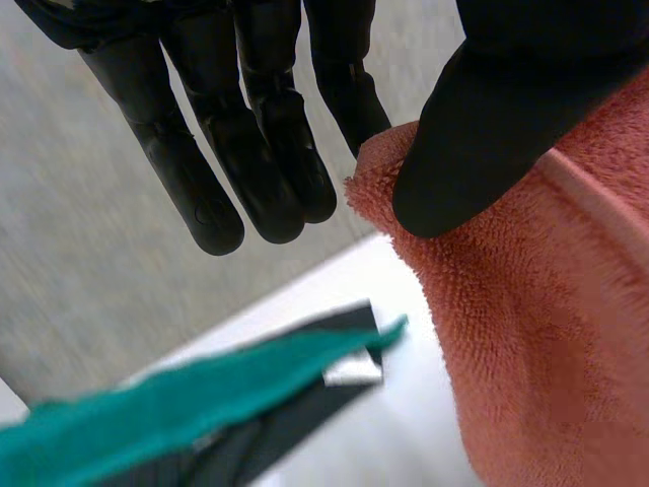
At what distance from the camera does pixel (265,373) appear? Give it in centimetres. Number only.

35.0

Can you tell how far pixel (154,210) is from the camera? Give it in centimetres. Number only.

58.6

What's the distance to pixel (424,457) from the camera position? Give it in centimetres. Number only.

25.9

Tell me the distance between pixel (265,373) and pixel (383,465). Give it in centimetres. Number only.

12.9

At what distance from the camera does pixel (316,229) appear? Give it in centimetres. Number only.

66.5

